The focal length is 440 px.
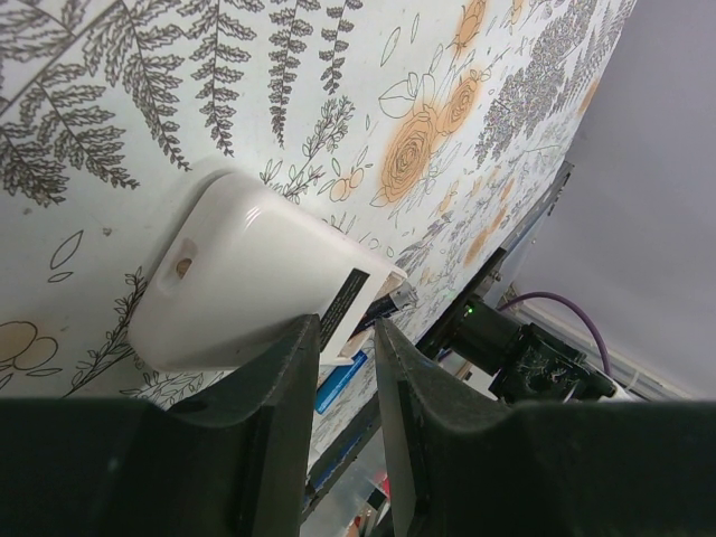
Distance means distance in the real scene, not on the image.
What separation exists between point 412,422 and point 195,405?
0.036 metres

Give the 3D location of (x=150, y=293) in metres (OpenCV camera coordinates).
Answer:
(-0.048, 0.005, 0.106)

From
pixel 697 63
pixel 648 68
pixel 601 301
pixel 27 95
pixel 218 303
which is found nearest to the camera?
pixel 27 95

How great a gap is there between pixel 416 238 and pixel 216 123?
167mm

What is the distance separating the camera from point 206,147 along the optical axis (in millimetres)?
102

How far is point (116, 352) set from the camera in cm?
11.3

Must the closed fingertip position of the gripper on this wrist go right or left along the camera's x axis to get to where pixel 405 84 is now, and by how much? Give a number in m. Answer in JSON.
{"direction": "right", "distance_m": 0.022}

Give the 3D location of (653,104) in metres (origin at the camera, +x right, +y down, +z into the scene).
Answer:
(0.341, -0.188, 0.485)

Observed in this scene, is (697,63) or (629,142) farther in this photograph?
(629,142)

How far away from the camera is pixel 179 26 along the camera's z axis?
0.082 m

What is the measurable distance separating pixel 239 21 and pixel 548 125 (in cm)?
34.9

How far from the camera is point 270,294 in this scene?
12.4cm

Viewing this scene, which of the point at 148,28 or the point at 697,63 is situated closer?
the point at 148,28

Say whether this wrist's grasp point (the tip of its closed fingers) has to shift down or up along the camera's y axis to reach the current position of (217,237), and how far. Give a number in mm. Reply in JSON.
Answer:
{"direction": "up", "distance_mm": 26}

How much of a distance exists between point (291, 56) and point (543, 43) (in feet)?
0.676

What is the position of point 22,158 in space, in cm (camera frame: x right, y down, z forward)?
(-5.5, -1.9, 7.3)

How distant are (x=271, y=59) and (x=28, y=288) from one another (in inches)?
2.84

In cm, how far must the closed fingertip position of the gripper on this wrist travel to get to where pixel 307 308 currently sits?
1.5

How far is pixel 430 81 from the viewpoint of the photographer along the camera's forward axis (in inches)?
6.68

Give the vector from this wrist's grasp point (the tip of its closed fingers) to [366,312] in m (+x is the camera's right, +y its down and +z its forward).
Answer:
(0.009, 0.000, 0.048)

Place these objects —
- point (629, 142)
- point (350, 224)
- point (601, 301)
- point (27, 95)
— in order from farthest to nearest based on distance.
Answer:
point (601, 301) > point (629, 142) > point (350, 224) > point (27, 95)

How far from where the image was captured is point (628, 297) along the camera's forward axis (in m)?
0.660

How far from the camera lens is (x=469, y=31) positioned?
0.572ft

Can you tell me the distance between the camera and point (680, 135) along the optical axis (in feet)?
1.597

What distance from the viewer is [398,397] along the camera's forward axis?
0.267ft

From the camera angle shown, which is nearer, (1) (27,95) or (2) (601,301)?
(1) (27,95)

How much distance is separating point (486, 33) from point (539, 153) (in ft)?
0.799
